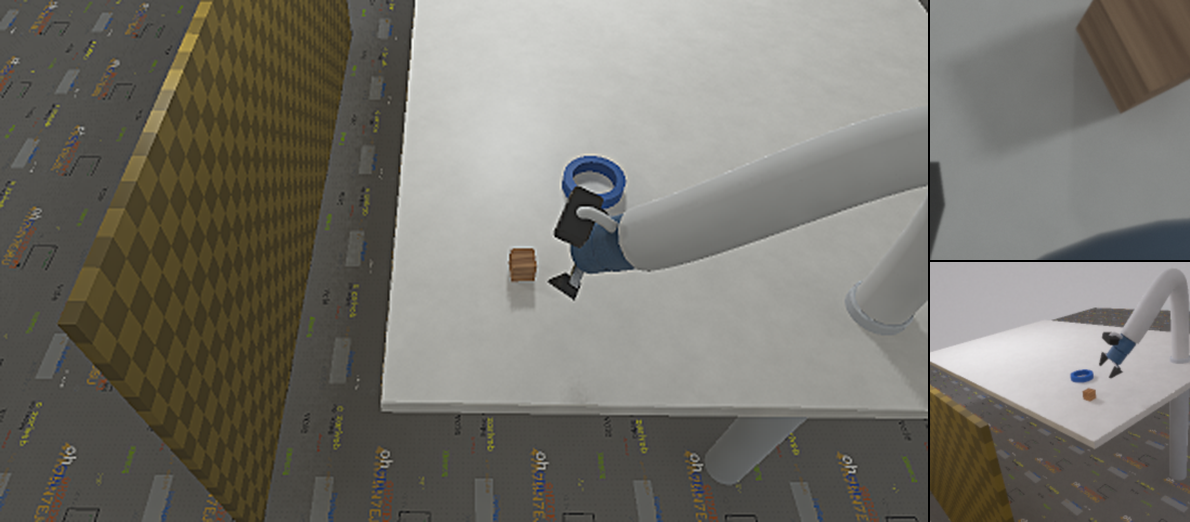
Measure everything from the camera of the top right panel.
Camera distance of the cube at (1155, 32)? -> Around 20.7 cm.
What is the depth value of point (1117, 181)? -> Around 23.4 cm.
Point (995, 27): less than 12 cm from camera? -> No.
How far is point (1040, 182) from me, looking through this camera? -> Around 22.9 cm.
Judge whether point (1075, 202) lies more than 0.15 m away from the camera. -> Yes.
